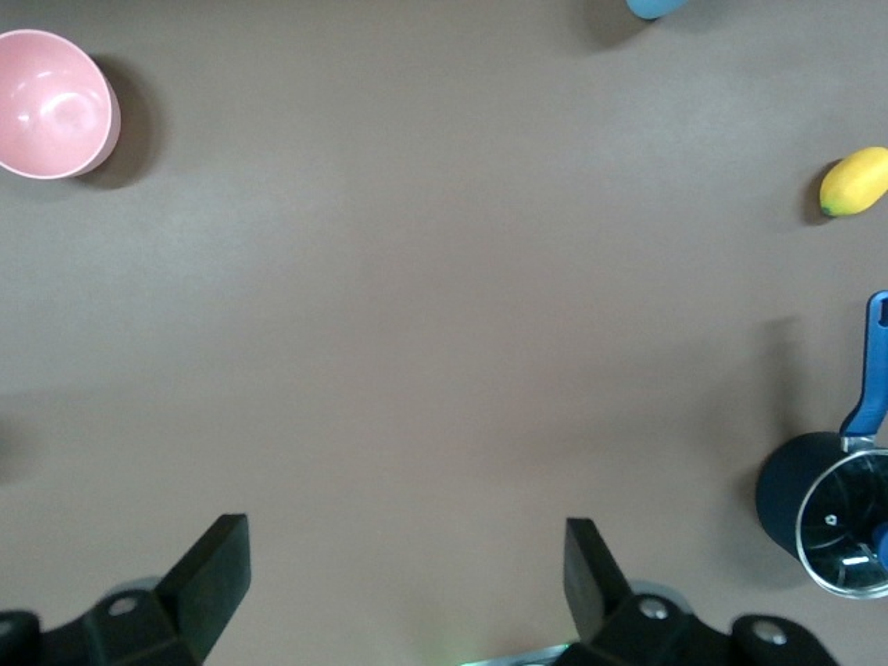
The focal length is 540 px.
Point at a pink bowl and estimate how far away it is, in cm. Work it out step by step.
Pixel: (54, 104)
Opposite edges: (60, 36), (60, 178)
Span in pixels = 178 - 36 = 142 px
Actual span ≈ 13.5 cm
Distance = focal length × actual span / span in pixels = 540 × 13.5 / 142 = 51.3 cm
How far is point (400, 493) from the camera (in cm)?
63.9
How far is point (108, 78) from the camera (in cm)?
56.1
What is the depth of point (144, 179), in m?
0.576
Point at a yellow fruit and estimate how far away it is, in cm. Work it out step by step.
Pixel: (852, 179)
Opposite edges: (853, 153), (853, 214)
Span in pixels = 214 - 153 = 61 px
Actual span ≈ 6.5 cm
Distance = focal length × actual span / span in pixels = 540 × 6.5 / 61 = 57.5 cm
